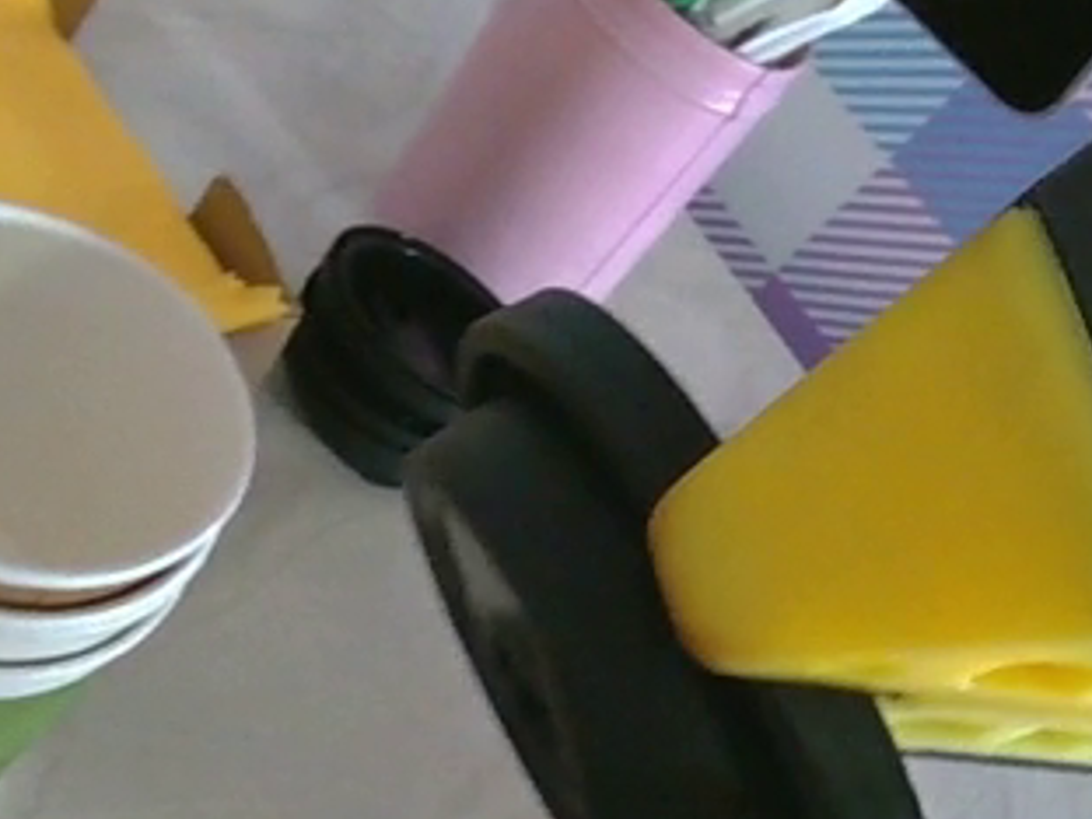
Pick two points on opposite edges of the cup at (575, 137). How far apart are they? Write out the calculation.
Physical span ≈ 9.6 cm
Edges: (469, 51), (670, 215)
Apparent span = sqrt((670 - 469)^2 + (215 - 51)^2) = 259 px
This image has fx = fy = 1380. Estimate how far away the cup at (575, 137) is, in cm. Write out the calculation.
Distance = focal length * physical span / apparent span = 1380 * 9.6 / 259 = 51.2 cm
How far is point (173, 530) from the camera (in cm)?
25.3
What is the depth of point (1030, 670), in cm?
11.3
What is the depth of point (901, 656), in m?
0.105
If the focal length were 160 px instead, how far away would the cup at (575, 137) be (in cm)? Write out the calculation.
Distance = focal length * physical span / apparent span = 160 * 9.6 / 259 = 5.9 cm
